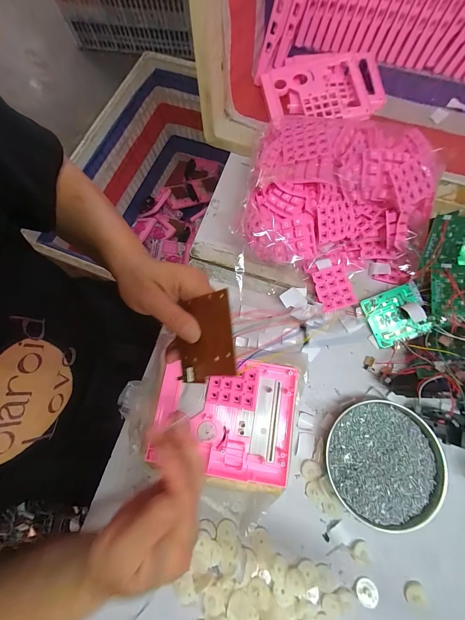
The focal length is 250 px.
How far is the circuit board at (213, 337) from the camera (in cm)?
21.6
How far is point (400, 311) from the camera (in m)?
0.344
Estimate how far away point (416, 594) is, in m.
0.279
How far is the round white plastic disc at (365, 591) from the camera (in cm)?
28.3
